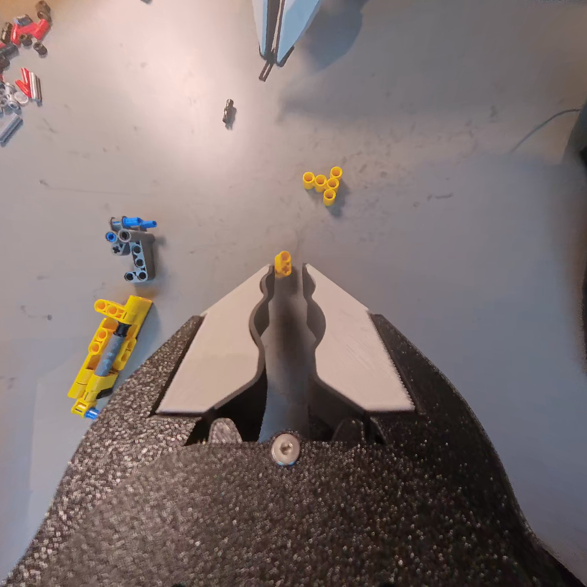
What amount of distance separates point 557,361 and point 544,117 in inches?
6.23

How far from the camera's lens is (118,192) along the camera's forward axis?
173mm

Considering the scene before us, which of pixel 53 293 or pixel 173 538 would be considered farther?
pixel 53 293

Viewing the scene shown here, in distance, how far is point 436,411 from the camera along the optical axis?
6.4 cm

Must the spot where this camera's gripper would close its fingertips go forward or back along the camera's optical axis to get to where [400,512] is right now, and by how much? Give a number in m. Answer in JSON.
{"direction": "back", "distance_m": 0.109}

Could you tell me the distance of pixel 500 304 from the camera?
0.484 ft

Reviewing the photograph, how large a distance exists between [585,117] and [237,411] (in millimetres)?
272

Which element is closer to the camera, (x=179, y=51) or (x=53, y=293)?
(x=53, y=293)

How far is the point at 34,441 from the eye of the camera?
0.149 m

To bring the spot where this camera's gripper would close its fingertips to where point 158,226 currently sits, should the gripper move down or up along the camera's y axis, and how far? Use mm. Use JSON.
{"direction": "up", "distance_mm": 31}

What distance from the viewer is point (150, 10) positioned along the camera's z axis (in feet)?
0.643

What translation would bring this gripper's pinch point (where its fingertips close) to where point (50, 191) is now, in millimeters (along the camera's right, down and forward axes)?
(-174, -59, 23)

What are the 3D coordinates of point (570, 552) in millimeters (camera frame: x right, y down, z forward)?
(142, 133, 126)

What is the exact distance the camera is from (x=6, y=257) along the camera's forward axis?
0.169 m

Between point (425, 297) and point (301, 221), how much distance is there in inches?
3.60

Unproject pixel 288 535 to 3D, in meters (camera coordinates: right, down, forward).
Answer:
(-0.001, 0.040, 0.041)

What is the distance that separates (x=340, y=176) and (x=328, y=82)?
8.0cm

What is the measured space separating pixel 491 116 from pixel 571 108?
5.1 cm

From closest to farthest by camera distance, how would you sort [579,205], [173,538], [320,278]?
[173,538]
[320,278]
[579,205]

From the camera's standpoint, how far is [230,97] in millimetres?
180

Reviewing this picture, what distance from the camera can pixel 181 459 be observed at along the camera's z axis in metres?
0.050

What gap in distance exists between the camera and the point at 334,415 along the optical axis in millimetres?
72

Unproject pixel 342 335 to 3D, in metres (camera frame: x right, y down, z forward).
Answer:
(0.018, 0.015, 0.087)

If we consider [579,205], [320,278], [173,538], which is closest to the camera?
[173,538]

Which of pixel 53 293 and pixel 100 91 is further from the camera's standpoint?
pixel 100 91

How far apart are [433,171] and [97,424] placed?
0.208 metres

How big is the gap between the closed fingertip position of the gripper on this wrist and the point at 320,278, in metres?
0.036
